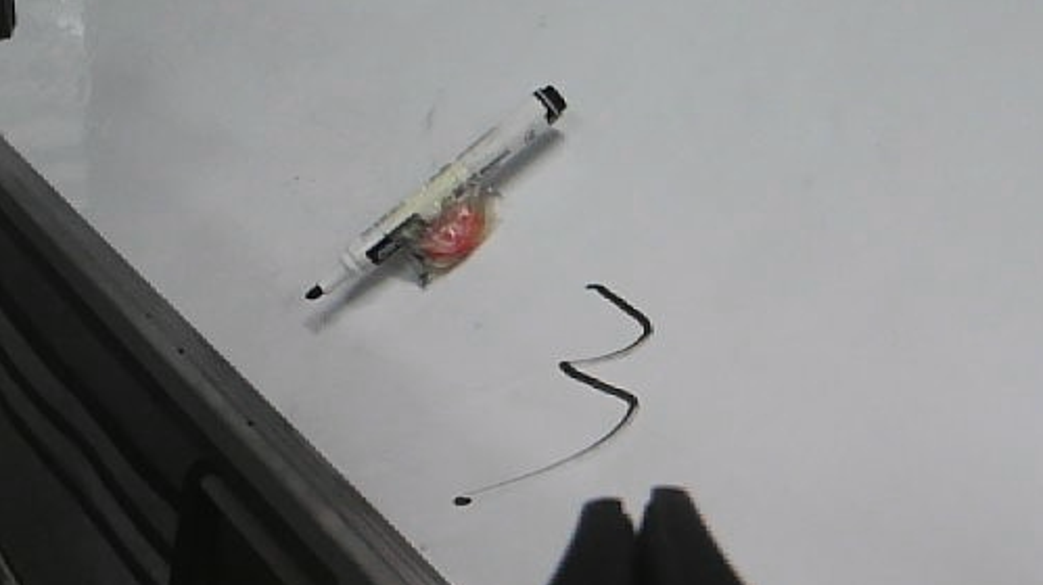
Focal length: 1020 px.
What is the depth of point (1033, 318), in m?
0.341
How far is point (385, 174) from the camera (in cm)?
48.8
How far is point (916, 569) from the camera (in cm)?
31.9
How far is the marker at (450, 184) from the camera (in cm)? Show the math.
True size ~ 14.5 cm
Edges: (310, 299), (560, 96)
Size in pixels = sqrt((560 - 310)**2 + (299 - 96)**2) = 322 px
Distance from the camera = focal length * true size / size in pixels = 1020 * 14.5 / 322 = 45.9 cm
